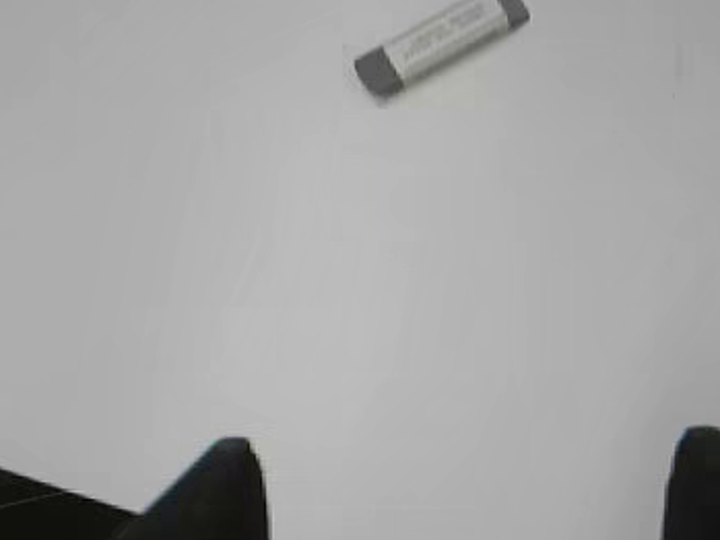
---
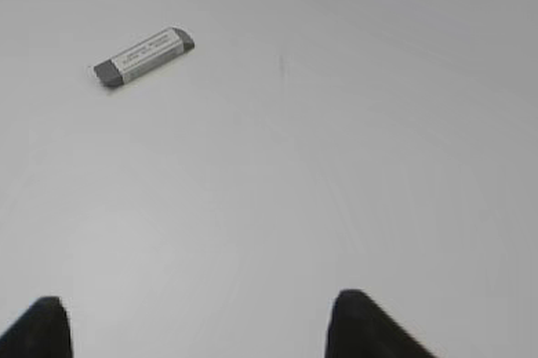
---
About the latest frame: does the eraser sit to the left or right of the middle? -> left
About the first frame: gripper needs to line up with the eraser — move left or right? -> right
